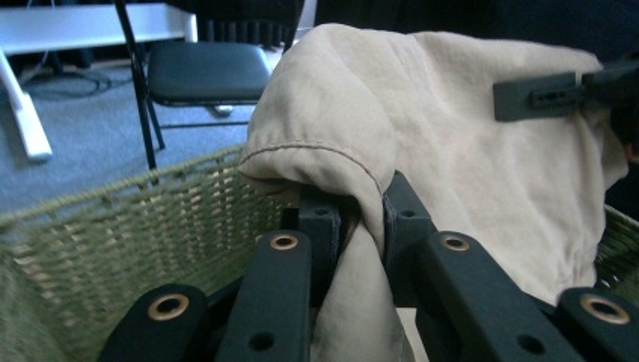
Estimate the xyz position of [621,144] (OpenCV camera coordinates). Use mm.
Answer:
(177, -22, 190)

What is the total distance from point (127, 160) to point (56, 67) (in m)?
0.81

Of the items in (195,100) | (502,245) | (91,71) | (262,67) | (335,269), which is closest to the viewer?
(335,269)

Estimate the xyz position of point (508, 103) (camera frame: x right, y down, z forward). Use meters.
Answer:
(0.109, -0.045, 0.188)

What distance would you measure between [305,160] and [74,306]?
0.24 m

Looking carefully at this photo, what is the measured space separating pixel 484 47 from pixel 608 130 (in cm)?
8.8

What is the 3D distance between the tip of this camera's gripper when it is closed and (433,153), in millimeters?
52

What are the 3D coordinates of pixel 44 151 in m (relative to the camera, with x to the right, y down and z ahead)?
(-1.021, -0.111, 1.204)

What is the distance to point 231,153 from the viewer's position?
0.811 feet

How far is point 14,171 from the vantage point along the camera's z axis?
115.9 cm

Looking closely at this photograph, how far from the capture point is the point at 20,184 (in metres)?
1.12

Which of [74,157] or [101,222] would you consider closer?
[101,222]

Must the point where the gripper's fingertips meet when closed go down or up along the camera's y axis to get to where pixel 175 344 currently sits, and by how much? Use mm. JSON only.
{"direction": "down", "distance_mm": 18}

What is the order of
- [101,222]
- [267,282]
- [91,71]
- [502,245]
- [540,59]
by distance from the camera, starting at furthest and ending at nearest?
[91,71], [101,222], [540,59], [502,245], [267,282]

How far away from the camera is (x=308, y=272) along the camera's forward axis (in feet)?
0.21

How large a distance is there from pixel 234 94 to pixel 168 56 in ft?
0.90

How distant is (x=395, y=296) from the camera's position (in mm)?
84

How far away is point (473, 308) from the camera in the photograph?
2.16 inches

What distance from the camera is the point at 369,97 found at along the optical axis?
0.11 meters

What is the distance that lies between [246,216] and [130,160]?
120.6 cm

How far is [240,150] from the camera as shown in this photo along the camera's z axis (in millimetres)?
249

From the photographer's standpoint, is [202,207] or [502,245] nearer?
[502,245]

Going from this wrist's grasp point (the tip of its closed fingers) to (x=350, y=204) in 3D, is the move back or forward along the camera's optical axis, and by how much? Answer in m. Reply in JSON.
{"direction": "back", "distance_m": 0.024}

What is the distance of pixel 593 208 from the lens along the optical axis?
18.4 cm

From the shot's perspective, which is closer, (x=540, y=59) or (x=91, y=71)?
(x=540, y=59)

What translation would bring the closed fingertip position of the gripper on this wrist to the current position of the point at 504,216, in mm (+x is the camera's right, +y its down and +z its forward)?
(86, 11, 55)

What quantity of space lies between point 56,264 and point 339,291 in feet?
0.70
